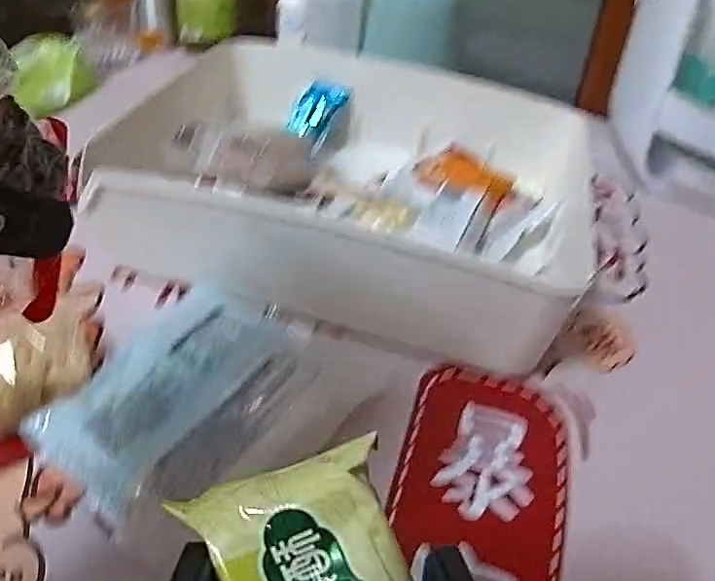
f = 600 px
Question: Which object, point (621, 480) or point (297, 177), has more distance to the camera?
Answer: point (297, 177)

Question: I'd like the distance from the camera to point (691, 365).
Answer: 37 cm

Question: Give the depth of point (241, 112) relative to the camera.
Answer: 53 cm

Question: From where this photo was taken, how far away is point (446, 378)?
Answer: 34 cm

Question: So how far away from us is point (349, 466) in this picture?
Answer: 11 cm

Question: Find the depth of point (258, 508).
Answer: 11 cm

